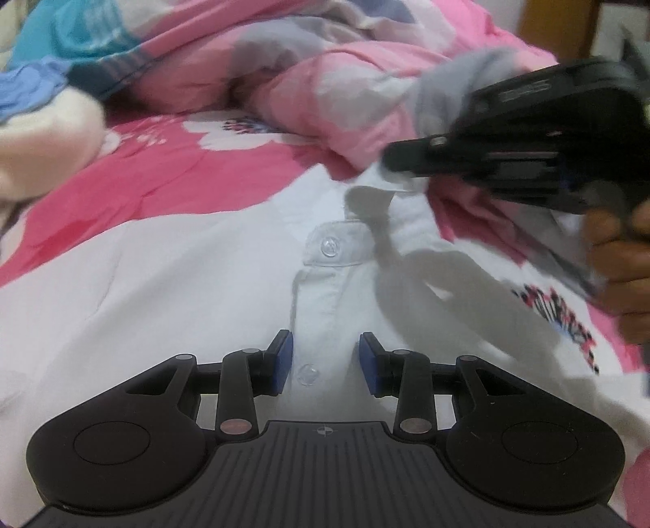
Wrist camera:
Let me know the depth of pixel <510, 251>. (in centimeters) about 27.6 centimeters
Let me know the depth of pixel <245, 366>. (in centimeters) about 8.8 centimeters
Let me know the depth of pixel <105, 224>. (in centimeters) about 20.1 centimeters
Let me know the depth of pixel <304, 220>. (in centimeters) about 23.0 centimeters
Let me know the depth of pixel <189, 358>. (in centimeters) about 8.9 centimeters
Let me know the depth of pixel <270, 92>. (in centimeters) about 36.7 centimeters
